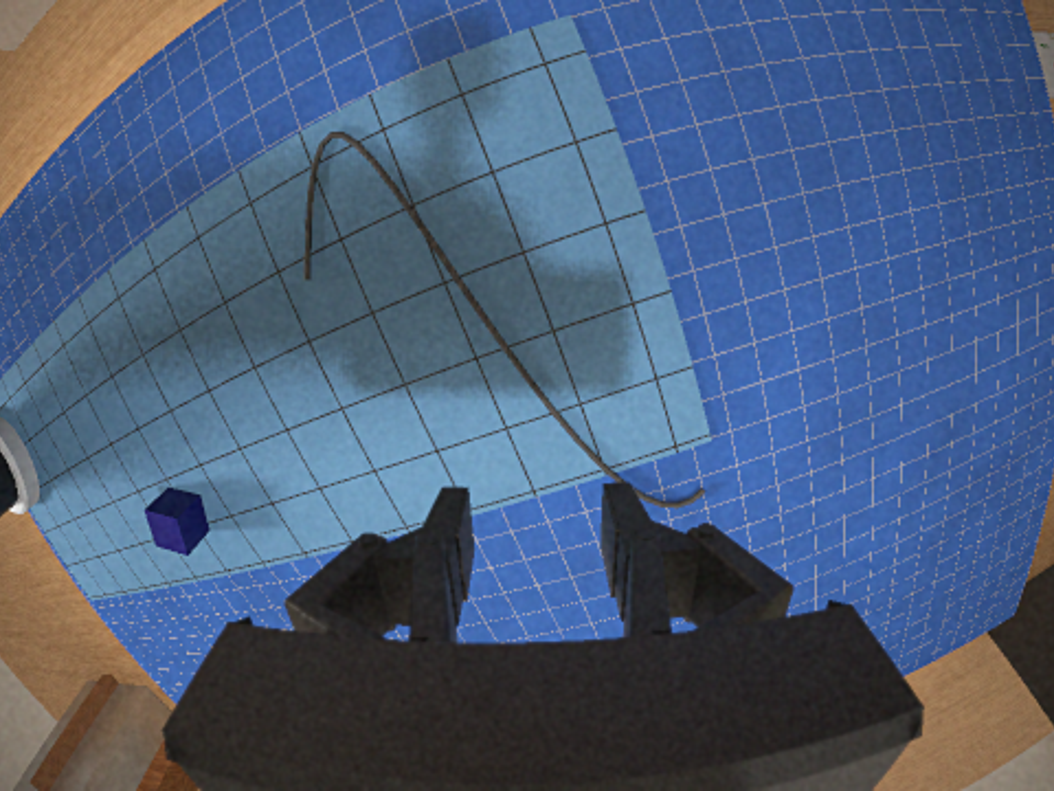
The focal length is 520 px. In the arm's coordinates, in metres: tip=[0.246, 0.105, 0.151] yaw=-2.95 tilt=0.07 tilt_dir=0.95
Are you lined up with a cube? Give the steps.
Cube: at (176, 521)
Going straight down, the gripper lands at: (543, 389)
Offset right in the image: about -0.225 m
Offset up in the image: about -0.072 m
Image right, in the arm's axes = (cos(yaw), sin(yaw)) = (cos(-2.95), sin(-2.95)) = (-0.982, -0.190)
Image up, in the arm's axes = (-sin(yaw), cos(yaw)) = (0.190, -0.982)
Move = offset right * image right + offset up * image up = -0.225 * (-0.982, -0.190) + (-0.072) * (0.190, -0.982) = (0.207, 0.113) m
Goal = tip + move = (0.246, 0.105) + (0.207, 0.113) = (0.453, 0.218) m
Distance to move = sqrt(0.207^2 + 0.113^2) = 0.236 m
Lined up (within 0.02 m)? 0.236 >= 0.02, so no
